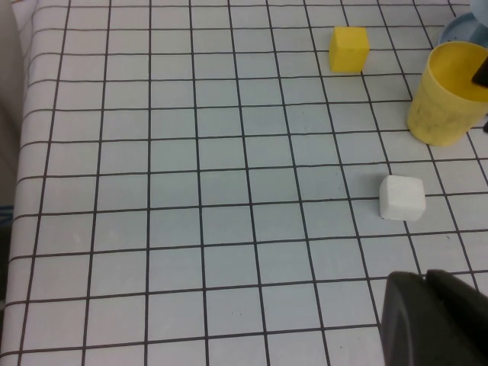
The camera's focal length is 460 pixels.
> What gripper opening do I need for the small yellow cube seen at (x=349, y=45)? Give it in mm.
54 mm, roughly.
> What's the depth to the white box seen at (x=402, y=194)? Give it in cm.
51.5 cm, roughly.
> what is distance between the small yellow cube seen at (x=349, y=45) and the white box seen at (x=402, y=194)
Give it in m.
0.232 m
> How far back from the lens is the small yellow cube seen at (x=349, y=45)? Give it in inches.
About 24.7 in from the camera.
